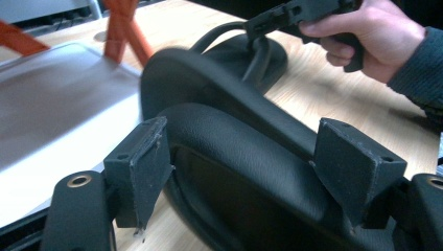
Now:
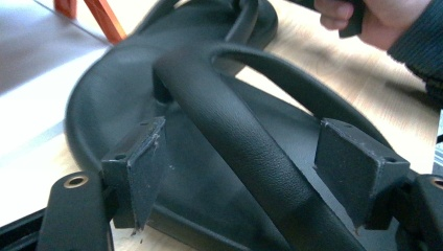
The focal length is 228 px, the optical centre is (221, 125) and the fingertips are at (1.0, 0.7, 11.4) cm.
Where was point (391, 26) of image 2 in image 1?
[387, 64]
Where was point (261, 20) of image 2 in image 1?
[273, 58]
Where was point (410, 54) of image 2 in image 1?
[405, 87]
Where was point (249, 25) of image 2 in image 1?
[263, 64]
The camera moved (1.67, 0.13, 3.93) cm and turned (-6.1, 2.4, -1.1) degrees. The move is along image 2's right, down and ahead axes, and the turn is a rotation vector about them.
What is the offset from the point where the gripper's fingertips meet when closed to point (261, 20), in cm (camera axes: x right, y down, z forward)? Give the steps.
In image 1: (273, 58)
Lens distortion: small, but the point shifts too little to triangulate reliably
Depth by eye ≈ 29.5 cm
Right of the camera = (x - centre x) · depth / focal length = (261 - 221) · 29.5 / 228 = 5.2 cm
Down from the camera = (y - centre y) · depth / focal length = (20 - 125) · 29.5 / 228 = -13.6 cm
Offset = (right, down, depth) - fingertips = (5.2, -13.6, 29.5) - (1.0, 0.7, 11.4) = (4.2, -14.3, 18.1) cm
Between the fingers? no
